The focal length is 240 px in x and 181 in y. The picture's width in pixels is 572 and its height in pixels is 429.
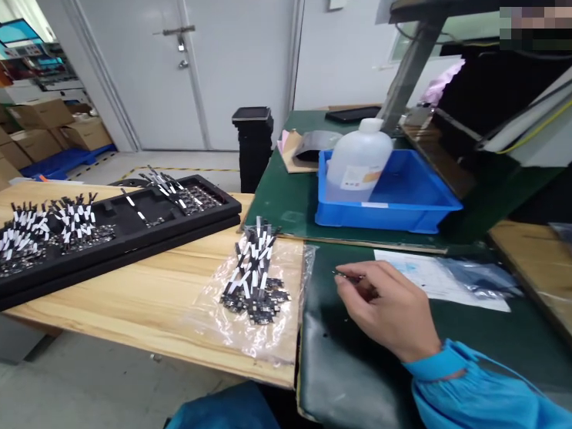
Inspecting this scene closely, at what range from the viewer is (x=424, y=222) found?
0.50 m

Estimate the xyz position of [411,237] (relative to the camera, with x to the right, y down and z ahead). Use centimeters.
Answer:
(20.9, 5.3, 50.2)

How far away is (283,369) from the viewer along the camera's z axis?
30.6 centimetres

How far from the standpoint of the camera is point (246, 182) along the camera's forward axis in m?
1.21

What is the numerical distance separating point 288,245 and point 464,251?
11.59 inches

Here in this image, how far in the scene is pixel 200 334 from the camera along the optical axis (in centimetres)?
32.1

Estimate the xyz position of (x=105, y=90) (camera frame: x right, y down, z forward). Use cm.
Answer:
(-169.4, -157.8, 195.4)

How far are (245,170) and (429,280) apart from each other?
37.36 inches

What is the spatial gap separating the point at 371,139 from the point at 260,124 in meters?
0.73

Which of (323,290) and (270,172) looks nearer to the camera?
(323,290)

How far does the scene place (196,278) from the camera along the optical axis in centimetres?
40.1

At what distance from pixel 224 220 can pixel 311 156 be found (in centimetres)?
39.9

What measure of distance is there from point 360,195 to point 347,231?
10.8cm

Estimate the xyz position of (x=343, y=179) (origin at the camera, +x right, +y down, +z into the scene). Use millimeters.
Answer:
(102, -88, 508)

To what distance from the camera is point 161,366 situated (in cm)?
80.5

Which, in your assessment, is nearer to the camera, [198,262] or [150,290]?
[150,290]

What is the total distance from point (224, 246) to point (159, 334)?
0.21 m

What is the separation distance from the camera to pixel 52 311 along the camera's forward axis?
318 mm

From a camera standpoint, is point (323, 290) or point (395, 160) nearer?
point (323, 290)

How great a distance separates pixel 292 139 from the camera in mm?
830

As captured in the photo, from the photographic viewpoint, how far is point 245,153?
115.7 centimetres
